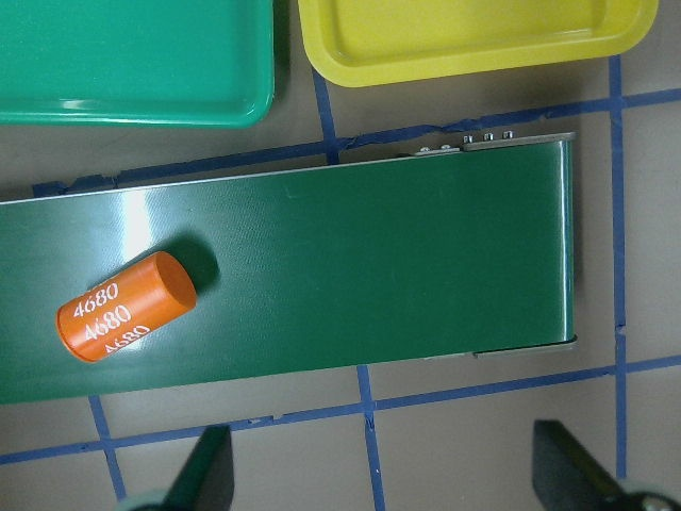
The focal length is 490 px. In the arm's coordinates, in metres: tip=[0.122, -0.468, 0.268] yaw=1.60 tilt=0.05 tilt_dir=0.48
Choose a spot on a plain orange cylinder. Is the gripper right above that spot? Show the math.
Plain orange cylinder: at (150, 293)
Spot straight below the gripper: (353, 292)
Error right in the picture ≈ -0.137 m
Error up in the picture ≈ 0.009 m
Picture right, in the arm's axes = (cos(yaw), sin(yaw)) = (cos(1.60), sin(1.60)) = (-0.029, 1.000)
Picture up, in the arm's axes = (-sin(yaw), cos(yaw)) = (-1.000, -0.029)
Move = error right × picture right + error up × picture up = -0.137 × (-0.029, 1.000) + 0.009 × (-1.000, -0.029) = (-0.005, -0.137) m
Target = tip + move = (0.122, -0.468) + (-0.005, -0.137) = (0.117, -0.605) m
Distance to move = √((-0.005)² + (-0.137)²) = 0.137 m
Lined up (within 0.02 m)? 0.137 ≥ 0.02, so no
